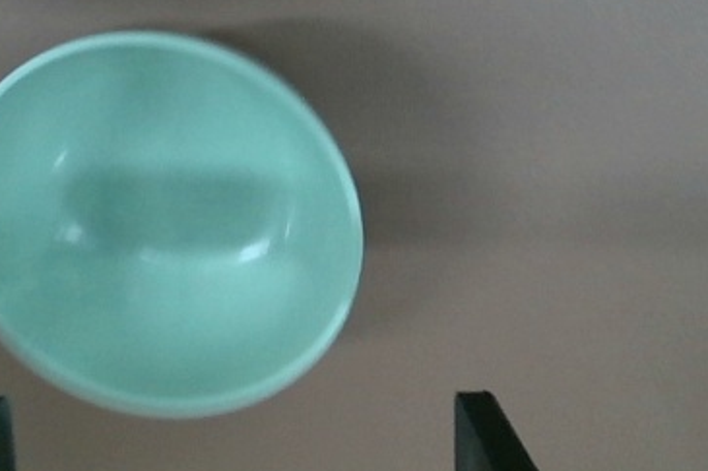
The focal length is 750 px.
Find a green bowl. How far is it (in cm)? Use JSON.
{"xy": [154, 225], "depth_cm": 29.2}
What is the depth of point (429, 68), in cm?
26.7
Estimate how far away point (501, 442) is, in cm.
12.6
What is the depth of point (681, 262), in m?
0.28
